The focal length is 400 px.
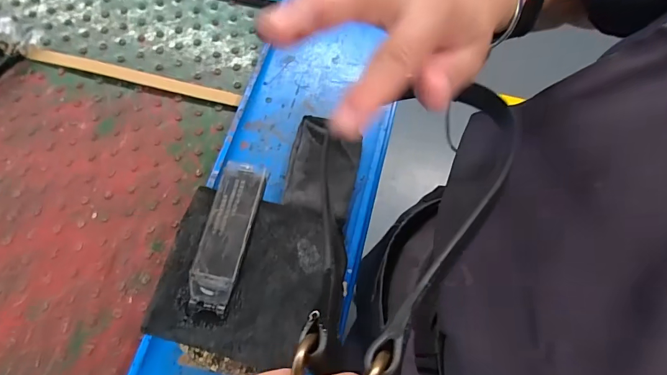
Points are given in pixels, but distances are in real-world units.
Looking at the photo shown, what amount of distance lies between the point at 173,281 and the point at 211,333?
2.50 inches

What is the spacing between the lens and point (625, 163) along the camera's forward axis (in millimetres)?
190

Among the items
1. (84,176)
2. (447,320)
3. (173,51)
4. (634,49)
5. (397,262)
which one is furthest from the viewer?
(173,51)

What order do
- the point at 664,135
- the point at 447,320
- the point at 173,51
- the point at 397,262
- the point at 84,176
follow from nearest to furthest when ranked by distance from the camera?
the point at 664,135, the point at 447,320, the point at 397,262, the point at 84,176, the point at 173,51

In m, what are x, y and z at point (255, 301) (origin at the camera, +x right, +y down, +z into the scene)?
(-0.075, 0.110, 0.385)

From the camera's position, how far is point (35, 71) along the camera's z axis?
0.595 metres

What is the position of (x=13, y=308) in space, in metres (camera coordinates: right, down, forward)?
(-0.376, 0.142, 0.469)

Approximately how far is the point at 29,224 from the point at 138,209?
5.30 inches

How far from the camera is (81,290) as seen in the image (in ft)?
1.570

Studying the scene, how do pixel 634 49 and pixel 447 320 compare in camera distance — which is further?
pixel 447 320

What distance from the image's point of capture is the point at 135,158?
1.784 ft

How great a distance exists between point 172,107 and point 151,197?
0.464ft

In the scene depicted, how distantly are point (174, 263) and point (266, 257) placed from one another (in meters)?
0.091

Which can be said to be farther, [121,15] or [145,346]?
[121,15]

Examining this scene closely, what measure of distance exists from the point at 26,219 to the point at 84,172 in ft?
0.287

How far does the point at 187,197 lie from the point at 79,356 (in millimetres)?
213

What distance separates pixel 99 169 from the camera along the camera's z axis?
1.757 ft

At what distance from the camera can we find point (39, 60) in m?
0.603

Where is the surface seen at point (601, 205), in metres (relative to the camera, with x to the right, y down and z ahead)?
(0.129, 0.009, 0.193)

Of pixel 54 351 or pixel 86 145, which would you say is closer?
pixel 54 351

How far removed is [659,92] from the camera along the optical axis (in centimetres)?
18.9

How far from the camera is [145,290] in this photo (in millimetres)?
475

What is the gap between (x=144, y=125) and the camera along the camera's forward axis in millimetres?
570
